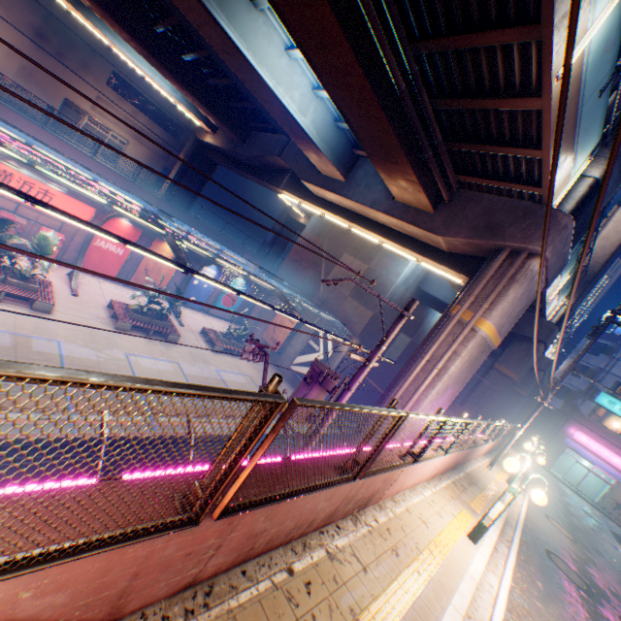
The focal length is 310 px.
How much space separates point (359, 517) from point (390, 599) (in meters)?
1.25

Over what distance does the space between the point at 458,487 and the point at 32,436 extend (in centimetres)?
1364

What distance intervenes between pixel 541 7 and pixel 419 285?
22100 mm

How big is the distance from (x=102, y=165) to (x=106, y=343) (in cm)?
1149

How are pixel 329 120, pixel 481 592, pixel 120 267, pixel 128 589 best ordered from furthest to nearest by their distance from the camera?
pixel 120 267, pixel 329 120, pixel 481 592, pixel 128 589

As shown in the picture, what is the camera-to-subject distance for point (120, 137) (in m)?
35.6

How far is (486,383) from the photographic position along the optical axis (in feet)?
73.6

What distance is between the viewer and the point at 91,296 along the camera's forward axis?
19391 millimetres

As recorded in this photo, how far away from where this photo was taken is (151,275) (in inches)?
961

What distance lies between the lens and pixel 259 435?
7.26 feet

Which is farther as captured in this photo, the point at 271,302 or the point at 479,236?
the point at 271,302

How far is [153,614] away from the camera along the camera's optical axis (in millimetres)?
2588

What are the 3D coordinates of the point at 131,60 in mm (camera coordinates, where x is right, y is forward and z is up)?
(-12279, 21297, 17137)

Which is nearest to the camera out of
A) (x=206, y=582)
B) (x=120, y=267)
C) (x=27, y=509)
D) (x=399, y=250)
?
(x=27, y=509)

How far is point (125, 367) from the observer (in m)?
15.3

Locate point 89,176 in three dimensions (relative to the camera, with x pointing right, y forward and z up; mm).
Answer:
(-9809, 13797, 5971)

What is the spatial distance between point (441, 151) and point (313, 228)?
2114cm

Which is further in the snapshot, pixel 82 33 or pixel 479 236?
pixel 82 33

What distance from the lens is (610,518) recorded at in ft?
92.0

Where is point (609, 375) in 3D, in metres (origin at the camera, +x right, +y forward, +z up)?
(30.85, 32.00, -6.75)

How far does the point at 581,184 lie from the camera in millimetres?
10359

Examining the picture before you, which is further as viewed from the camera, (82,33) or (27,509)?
(82,33)

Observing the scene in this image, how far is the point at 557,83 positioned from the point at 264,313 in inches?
1074
